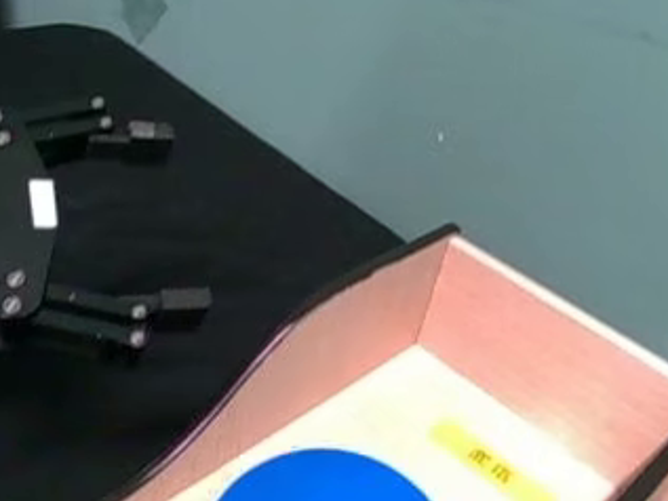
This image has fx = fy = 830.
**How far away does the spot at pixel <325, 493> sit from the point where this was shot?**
Approx. 0.162 metres

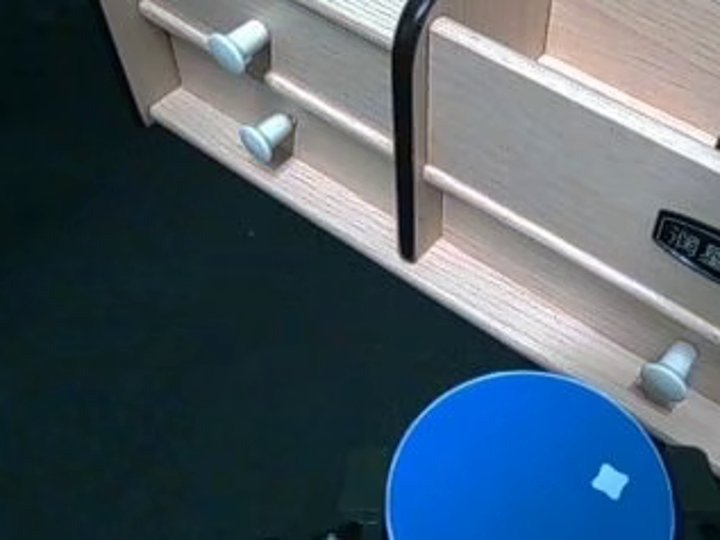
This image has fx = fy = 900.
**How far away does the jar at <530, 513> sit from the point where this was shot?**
Approx. 0.151 metres

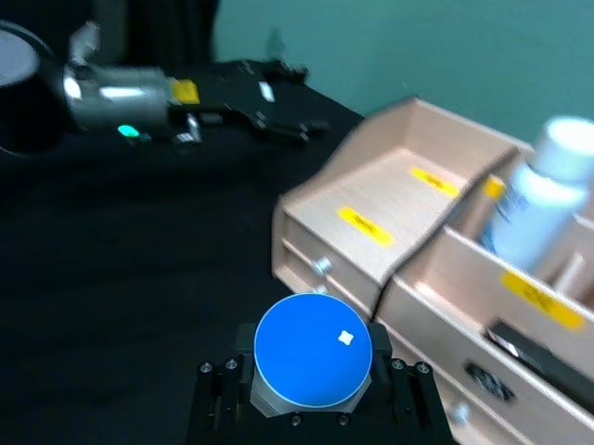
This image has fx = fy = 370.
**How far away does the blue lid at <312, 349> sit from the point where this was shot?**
Approx. 0.147 metres

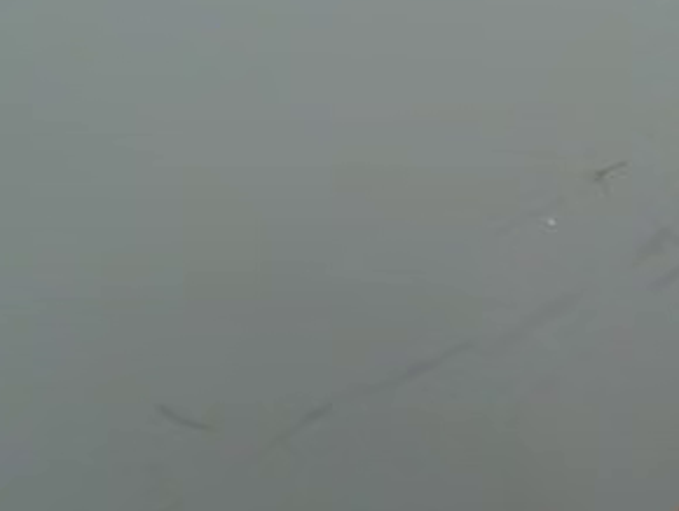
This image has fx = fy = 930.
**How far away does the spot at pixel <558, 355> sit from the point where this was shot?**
Approx. 0.406 metres

